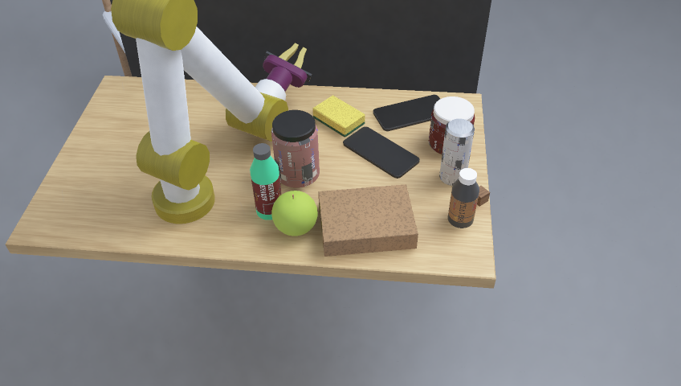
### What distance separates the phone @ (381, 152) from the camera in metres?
1.36

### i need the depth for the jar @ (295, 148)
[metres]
1.22

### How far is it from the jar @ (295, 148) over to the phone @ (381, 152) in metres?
0.22

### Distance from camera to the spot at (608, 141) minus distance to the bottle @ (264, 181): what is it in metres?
1.41

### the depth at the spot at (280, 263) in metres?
1.17

